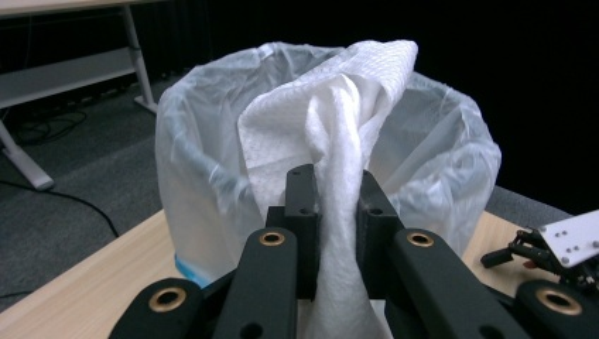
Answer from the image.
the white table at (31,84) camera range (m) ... 1.540
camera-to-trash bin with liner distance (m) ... 0.255
